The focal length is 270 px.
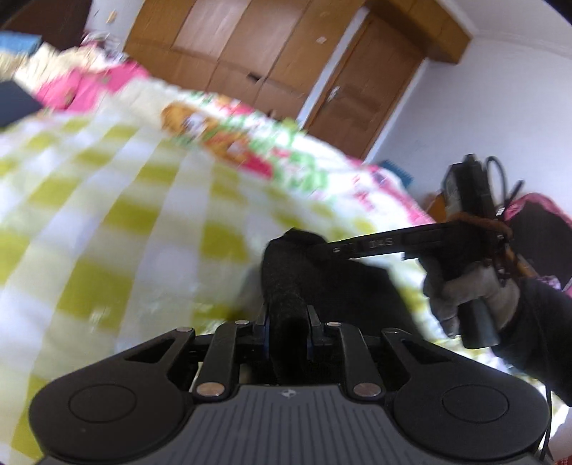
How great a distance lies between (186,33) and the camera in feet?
4.72

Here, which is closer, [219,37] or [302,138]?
[302,138]

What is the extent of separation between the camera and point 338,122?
8.780 feet

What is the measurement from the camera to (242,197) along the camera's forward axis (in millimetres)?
413

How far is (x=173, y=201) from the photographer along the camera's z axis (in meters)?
0.32

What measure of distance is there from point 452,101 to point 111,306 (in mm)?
3011

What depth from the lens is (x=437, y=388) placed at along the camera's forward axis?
0.179ft

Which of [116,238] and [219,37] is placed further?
[219,37]

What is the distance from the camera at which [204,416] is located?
0.161 ft

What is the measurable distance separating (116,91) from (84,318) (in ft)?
2.66

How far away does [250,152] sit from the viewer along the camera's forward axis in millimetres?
630

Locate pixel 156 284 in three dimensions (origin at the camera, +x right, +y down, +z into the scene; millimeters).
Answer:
(-117, 32, 215)

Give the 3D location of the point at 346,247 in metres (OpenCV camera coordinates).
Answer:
(0.057, -0.001, 0.257)

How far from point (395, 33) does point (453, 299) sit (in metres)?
3.21

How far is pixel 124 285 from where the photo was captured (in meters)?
0.19

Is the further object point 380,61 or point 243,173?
point 380,61

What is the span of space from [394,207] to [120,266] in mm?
844
